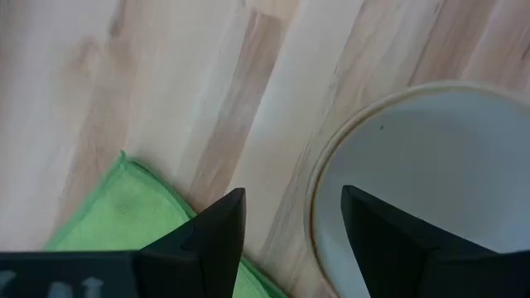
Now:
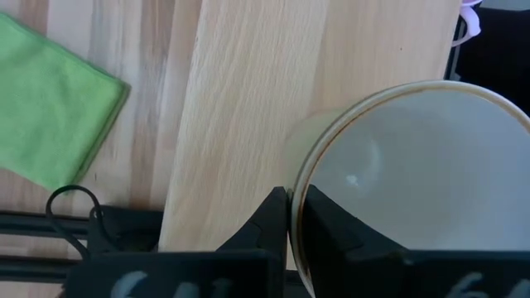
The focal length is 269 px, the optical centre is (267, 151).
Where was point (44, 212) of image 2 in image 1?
out of view
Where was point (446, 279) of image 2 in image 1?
on the gripper
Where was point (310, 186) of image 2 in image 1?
on the gripper
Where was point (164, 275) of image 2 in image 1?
on the gripper
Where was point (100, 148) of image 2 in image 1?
out of view
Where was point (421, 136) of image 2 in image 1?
out of view
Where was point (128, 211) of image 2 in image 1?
out of view
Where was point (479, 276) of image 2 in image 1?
on the gripper
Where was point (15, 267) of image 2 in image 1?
out of view
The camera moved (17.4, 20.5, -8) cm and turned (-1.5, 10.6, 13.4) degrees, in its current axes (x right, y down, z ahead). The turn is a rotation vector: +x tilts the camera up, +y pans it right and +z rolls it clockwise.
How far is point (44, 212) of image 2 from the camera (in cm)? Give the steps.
In image 1: out of view, so can't triangulate
Estimated depth ~ 31.4 cm
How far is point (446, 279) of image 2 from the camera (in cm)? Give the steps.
In image 1: it moves with the camera, so can't triangulate
Estimated depth ~ 3.6 cm
